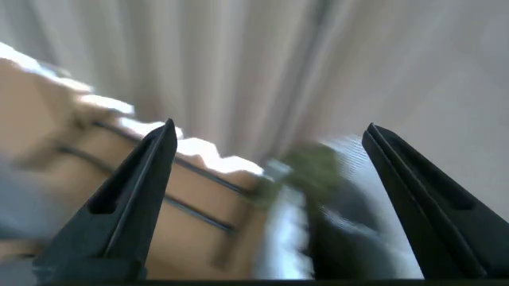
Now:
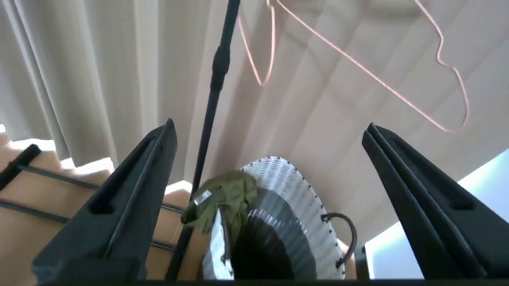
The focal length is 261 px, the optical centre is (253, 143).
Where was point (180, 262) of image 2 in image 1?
[232, 245]
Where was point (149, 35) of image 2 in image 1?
out of view
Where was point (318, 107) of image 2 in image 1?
[438, 74]
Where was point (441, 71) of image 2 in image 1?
out of view
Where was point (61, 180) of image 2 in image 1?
[126, 139]
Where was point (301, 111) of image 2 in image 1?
[410, 79]
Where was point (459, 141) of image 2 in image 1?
out of view
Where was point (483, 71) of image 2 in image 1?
out of view
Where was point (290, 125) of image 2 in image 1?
[390, 99]
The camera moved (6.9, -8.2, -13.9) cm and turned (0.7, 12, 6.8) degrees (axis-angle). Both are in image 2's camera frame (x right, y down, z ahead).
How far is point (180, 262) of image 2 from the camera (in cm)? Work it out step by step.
Same point in image 1: (232, 245)
Lens distortion: small
Corrected for the turn = (232, 245) rotated by (-0.7, -12, -6.8) degrees = (188, 258)
Parallax in x = 188 - 180 = 8 px, too small to triangulate
Depth by eye ~ 97.7 cm
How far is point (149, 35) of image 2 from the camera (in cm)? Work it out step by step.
Same point in image 1: out of view, so can't triangulate
Depth by eye ~ 70.8 cm
